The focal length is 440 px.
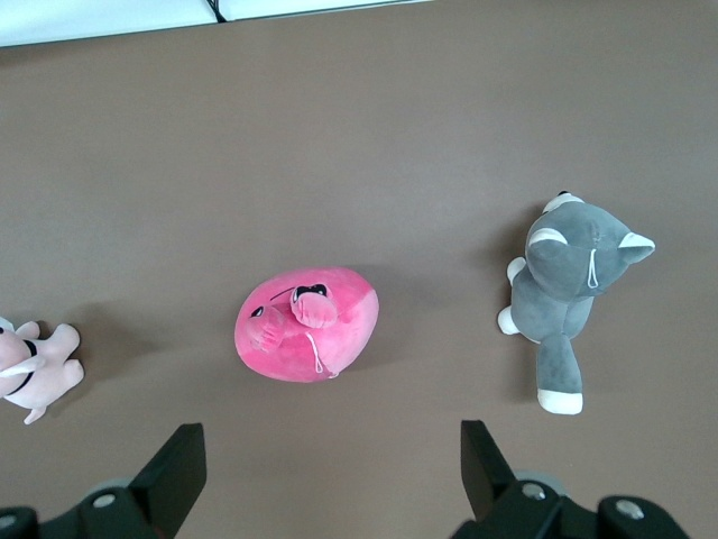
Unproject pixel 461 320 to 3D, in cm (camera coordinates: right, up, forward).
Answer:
(14.7, -7.3, 64.1)

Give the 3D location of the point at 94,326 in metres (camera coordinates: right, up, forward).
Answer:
(-0.404, -0.083, 0.651)

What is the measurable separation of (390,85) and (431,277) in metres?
0.282

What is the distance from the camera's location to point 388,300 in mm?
641

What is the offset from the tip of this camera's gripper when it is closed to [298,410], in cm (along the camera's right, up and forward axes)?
(-8.4, -15.0, 49.1)

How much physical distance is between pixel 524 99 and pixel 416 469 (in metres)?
0.569

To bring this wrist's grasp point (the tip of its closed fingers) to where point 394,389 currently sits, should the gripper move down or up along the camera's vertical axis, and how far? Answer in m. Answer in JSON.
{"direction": "down", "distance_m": 0.116}

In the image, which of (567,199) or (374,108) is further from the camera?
(374,108)

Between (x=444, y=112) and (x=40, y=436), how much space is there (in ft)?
2.567

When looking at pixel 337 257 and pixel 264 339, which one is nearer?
pixel 264 339

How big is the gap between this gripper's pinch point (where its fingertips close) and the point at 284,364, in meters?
0.371

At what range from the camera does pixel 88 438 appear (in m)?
0.663

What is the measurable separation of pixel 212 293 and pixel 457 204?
1.256 feet

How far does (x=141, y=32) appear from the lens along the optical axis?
624 mm

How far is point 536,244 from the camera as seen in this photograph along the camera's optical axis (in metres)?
0.490

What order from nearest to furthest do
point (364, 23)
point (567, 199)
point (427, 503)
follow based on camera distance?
1. point (567, 199)
2. point (364, 23)
3. point (427, 503)

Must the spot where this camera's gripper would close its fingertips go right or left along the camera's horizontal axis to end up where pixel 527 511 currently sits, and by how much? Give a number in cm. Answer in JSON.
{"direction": "right", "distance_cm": 4.8}

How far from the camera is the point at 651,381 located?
0.640 metres

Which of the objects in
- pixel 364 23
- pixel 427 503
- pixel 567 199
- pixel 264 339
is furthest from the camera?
pixel 427 503

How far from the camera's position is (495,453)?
0.125 metres

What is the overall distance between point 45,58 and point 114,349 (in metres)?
0.439

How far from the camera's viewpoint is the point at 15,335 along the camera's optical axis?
55.1cm

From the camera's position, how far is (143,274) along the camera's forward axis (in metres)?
0.645

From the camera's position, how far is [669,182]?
620 mm

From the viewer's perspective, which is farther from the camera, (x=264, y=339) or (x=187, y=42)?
(x=187, y=42)

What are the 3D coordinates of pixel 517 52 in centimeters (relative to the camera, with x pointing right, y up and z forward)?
(22.2, 31.2, 61.4)

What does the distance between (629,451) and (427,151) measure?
0.542m
